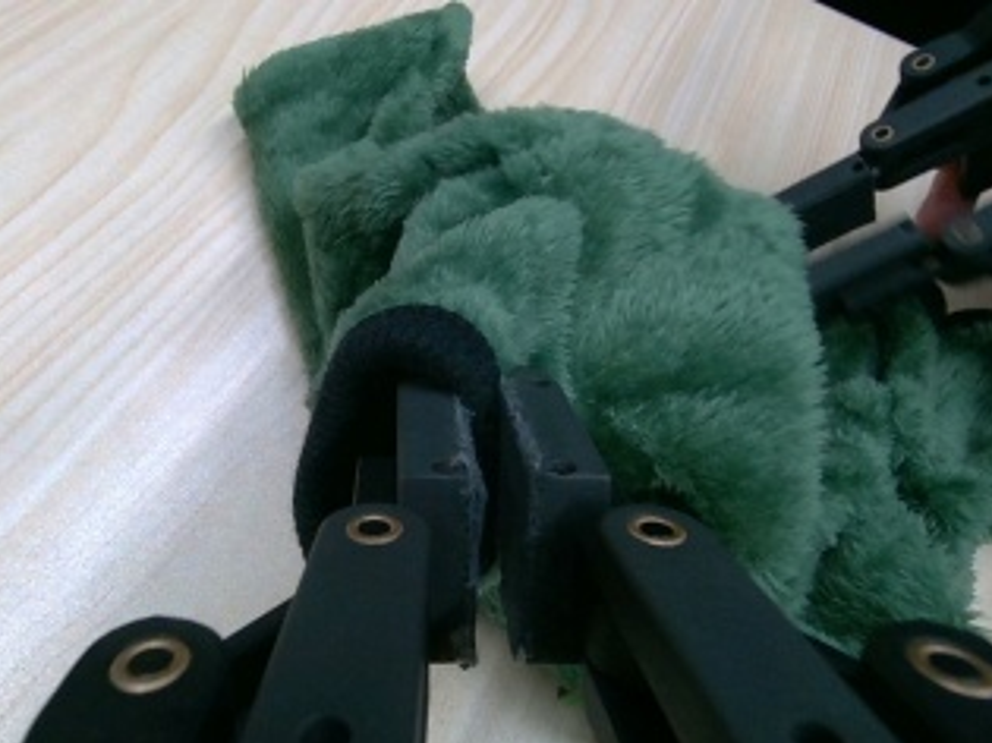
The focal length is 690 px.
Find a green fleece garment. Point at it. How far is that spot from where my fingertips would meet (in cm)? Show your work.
Where the fingertips would meet: pixel (471, 423), depth ≈ 11.4 cm
Green fleece garment: pixel (855, 442), depth ≈ 16.9 cm
Forward = object depth - fingertip depth = 16.9 - 11.4 = 5.5 cm
Right of the fingertips ≈ 10.1 cm
Down from the fingertips ≈ 0.9 cm
Straight-line distance = √(forward² + right² + down²) = √(5.5² + 10.1² + 0.9²) = 11.5 cm
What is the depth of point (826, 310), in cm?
17.8
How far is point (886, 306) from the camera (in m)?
0.179
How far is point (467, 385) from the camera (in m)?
0.097
